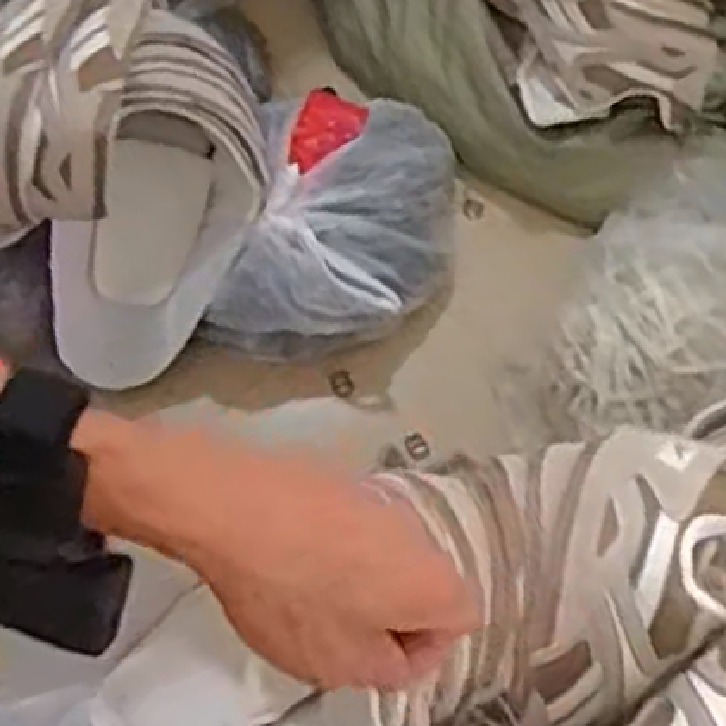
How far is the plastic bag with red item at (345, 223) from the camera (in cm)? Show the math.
Endpoints: (330, 91), (330, 349)
Actual span ≈ 23.0 cm
Span in pixels = 349 − 91 = 258 px
Focal length ≈ 1160 px
Distance from the camera = focal length × actual span / span in pixels = 1160 × 23.0 / 258 = 103.4 cm
